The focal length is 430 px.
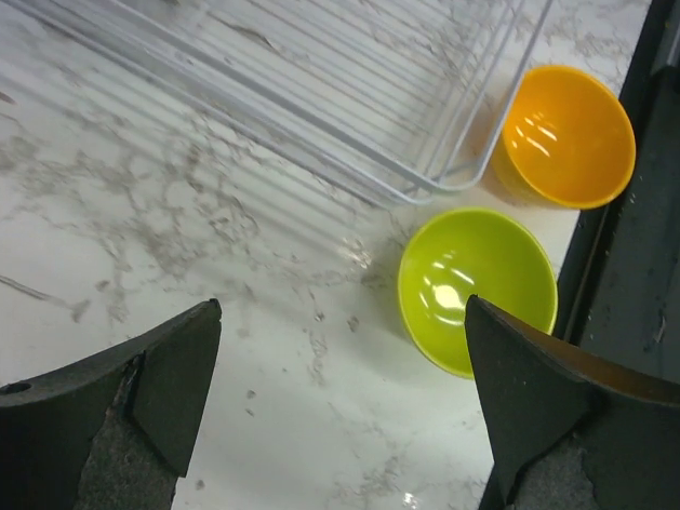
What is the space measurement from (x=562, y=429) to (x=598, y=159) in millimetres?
311

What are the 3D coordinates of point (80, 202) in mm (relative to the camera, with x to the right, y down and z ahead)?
(-179, -36, 292)

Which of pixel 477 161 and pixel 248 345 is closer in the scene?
pixel 248 345

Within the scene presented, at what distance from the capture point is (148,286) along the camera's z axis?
290 millimetres

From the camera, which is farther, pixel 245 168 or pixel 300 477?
pixel 245 168

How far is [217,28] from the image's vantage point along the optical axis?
13.13 inches

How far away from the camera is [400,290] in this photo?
260mm

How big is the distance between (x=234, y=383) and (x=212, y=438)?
0.04 meters

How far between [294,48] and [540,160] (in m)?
0.22

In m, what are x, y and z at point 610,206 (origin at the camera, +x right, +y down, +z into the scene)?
(0.243, -0.043, 0.373)

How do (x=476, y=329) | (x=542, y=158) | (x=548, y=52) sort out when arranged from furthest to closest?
(x=548, y=52)
(x=542, y=158)
(x=476, y=329)

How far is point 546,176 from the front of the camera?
1.116 feet

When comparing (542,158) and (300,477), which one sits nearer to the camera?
(300,477)

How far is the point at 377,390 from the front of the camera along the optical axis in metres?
0.30

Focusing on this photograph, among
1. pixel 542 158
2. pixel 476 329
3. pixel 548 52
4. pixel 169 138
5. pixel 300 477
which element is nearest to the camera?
pixel 476 329

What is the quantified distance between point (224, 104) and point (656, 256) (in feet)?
1.26

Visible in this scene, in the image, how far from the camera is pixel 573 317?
344 millimetres

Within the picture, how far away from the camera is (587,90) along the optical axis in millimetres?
320

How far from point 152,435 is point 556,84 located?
0.35 m

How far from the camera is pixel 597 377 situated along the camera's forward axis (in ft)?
0.25

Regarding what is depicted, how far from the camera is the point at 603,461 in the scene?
68mm

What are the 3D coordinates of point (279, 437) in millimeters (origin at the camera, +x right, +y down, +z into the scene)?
(-41, 124, 286)

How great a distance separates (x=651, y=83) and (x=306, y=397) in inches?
17.20
